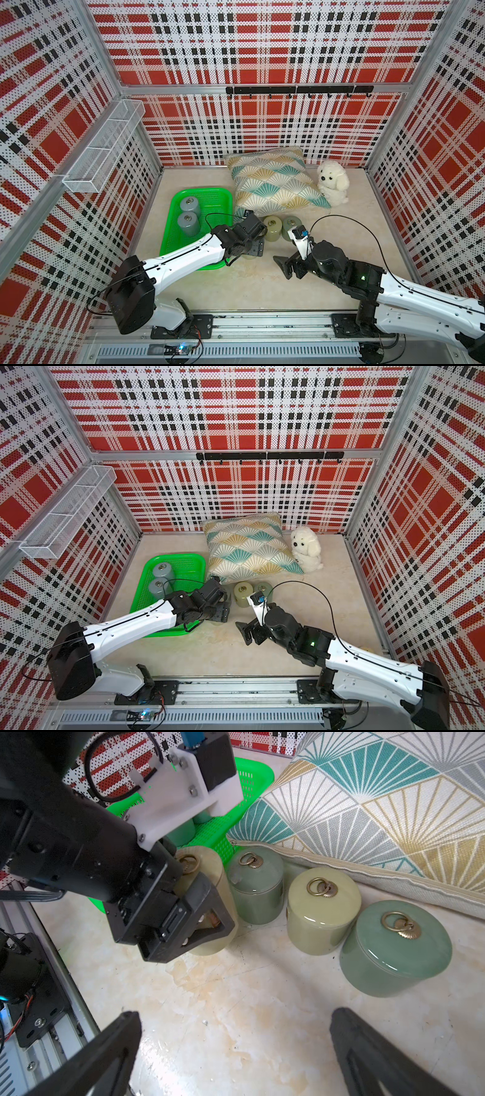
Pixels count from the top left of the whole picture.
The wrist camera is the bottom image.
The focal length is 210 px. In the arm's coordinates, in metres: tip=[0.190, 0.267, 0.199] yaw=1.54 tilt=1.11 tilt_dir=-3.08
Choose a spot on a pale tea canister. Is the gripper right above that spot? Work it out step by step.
Pale tea canister: pixel (221, 876)
Where the gripper would land: (259, 1055)
Offset right in the picture ≈ -0.014 m
Offset up in the picture ≈ 0.111 m
Picture right, in the arm's axes = (cos(yaw), sin(yaw)) = (cos(1.54), sin(1.54)) = (0.031, 1.000)
Picture up, in the arm's axes = (-sin(yaw), cos(yaw)) = (-1.000, 0.031)
Move = offset right × picture right + offset up × picture up = -0.014 × (0.031, 1.000) + 0.111 × (-1.000, 0.031) = (-0.111, -0.011) m
Goal = tip + move = (0.190, 0.267) + (-0.111, -0.011) = (0.079, 0.256) m
Length of the move = √((-0.111)² + (-0.011)²) = 0.112 m
Lined up (within 0.02 m)? 0.112 ≥ 0.02, so no
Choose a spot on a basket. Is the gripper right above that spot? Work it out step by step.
Basket: pixel (255, 775)
Where the gripper would land: (259, 1055)
Offset right in the picture ≈ 0.028 m
Offset up in the picture ≈ 0.431 m
Picture right, in the arm's axes = (cos(yaw), sin(yaw)) = (cos(1.54), sin(1.54)) = (0.031, 1.000)
Picture up, in the arm's axes = (-sin(yaw), cos(yaw)) = (-1.000, 0.031)
Move = offset right × picture right + offset up × picture up = 0.028 × (0.031, 1.000) + 0.431 × (-1.000, 0.031) = (-0.430, 0.041) m
Goal = tip + move = (0.190, 0.267) + (-0.430, 0.041) = (-0.240, 0.308) m
Length of the move = √((-0.430)² + 0.041²) = 0.432 m
Lined up (within 0.02 m)? 0.432 ≥ 0.02, so no
